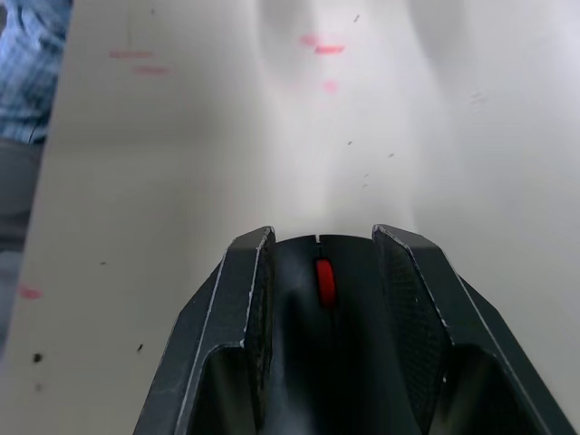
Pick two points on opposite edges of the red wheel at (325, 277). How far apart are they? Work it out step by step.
True size ≈ 1.6 cm
Edges: (323, 258), (329, 307)
Apparent size = √((329 − 323)² + (307 − 258)²) = 49 px
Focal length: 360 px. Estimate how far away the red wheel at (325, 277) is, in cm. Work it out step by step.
Distance = focal length × true size ÷ apparent size = 360 × 1.6 ÷ 49 = 11.8 cm
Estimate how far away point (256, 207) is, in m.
0.147
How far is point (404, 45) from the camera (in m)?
0.177
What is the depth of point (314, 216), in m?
0.145
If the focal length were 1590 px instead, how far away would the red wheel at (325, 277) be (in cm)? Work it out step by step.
Distance = focal length × true size ÷ apparent size = 1590 × 1.6 ÷ 49 = 51.9 cm
